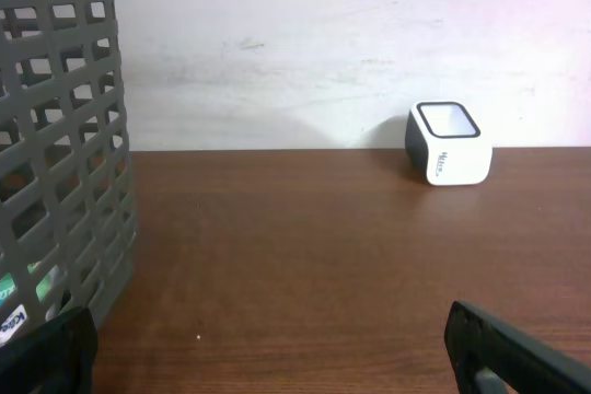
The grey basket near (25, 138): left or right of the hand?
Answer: Left
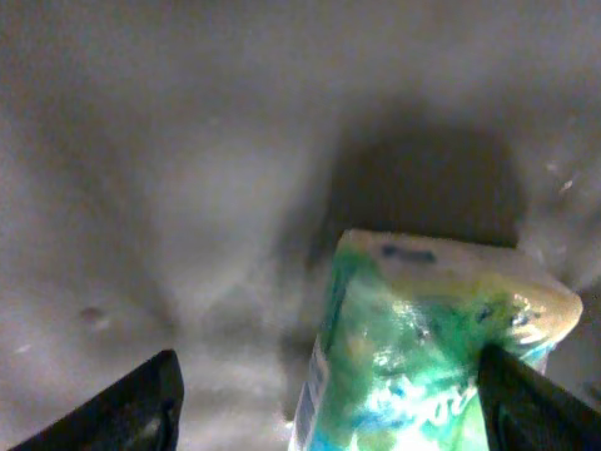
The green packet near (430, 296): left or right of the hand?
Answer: Right
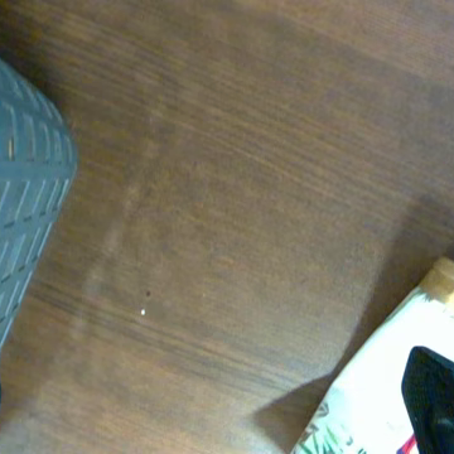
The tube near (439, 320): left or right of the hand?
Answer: Right
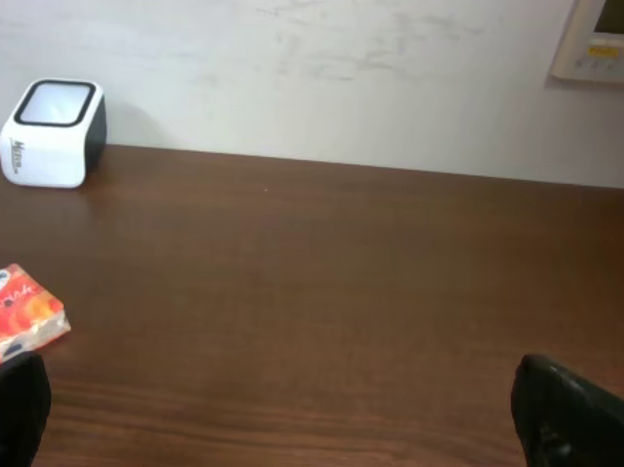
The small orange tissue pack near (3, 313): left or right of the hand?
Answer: Left
